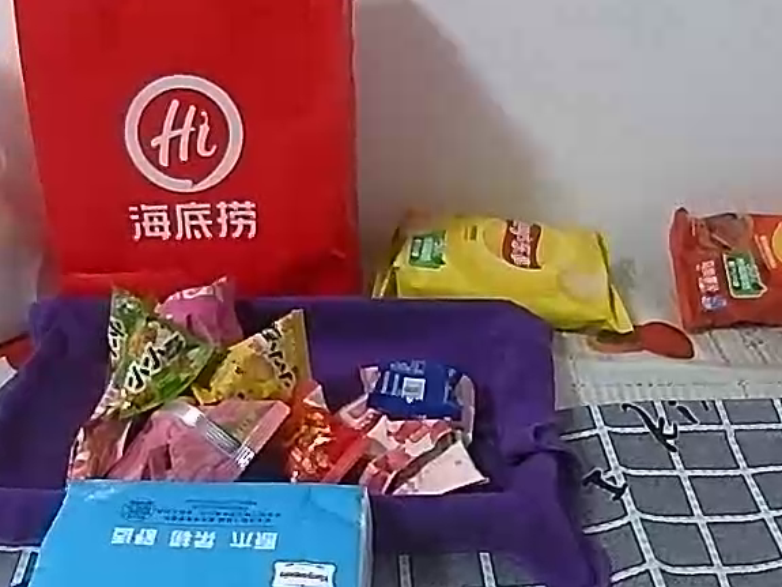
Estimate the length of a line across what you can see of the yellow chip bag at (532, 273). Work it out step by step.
True size ≈ 16.9 cm
Edge pixels: (392, 253), (614, 285)
Size in the image = √((614 − 392)² + (285 − 253)²) = 224 px
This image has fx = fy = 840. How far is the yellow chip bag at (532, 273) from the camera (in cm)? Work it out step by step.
Distance from the camera = focal length × true size ÷ size in the image = 840 × 16.9 ÷ 224 = 63.4 cm
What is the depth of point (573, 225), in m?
0.718
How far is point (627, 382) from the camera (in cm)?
57.5
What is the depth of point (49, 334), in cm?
52.0
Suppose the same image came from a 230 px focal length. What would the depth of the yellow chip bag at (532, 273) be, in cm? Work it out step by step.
Distance from the camera = focal length × true size ÷ size in the image = 230 × 16.9 ÷ 224 = 17.4 cm
